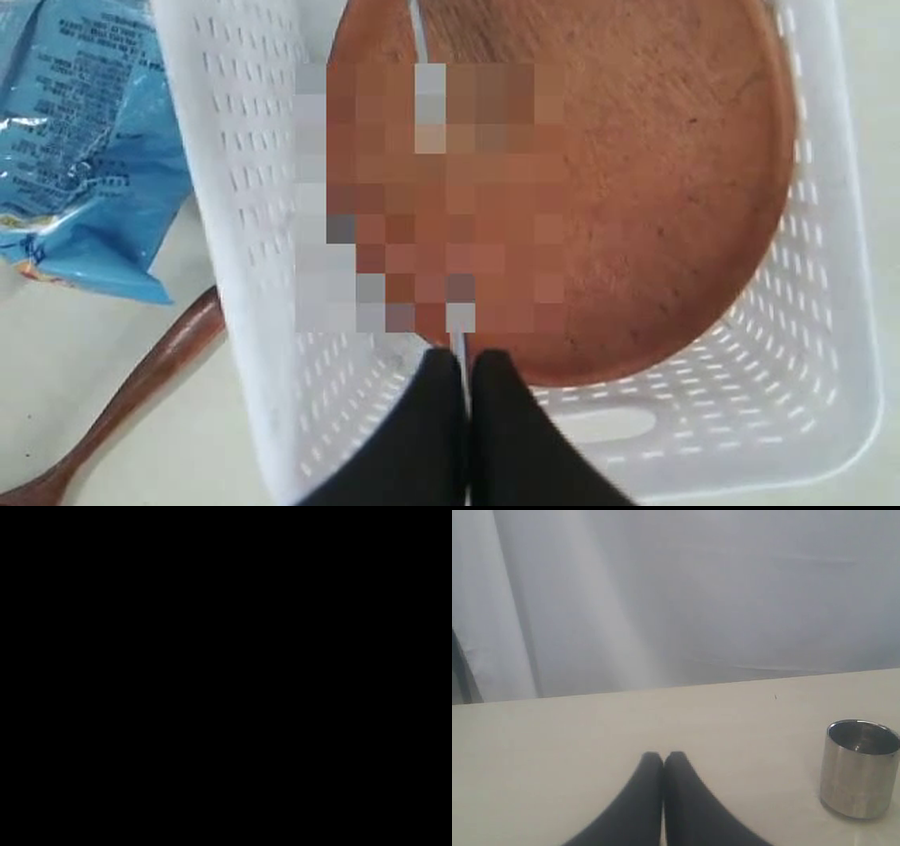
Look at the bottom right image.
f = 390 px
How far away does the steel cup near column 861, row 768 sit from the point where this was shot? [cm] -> 36.3 cm
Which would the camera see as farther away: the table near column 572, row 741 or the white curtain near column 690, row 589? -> the white curtain
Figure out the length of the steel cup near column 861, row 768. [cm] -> 9.7 cm
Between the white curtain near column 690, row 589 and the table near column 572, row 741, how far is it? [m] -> 0.425 m
